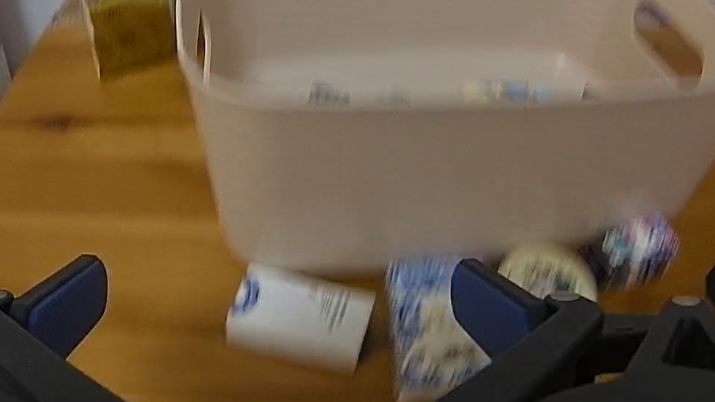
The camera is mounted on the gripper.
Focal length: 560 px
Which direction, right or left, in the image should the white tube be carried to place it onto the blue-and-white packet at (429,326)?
right

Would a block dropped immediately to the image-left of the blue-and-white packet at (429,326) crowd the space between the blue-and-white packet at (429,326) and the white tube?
yes

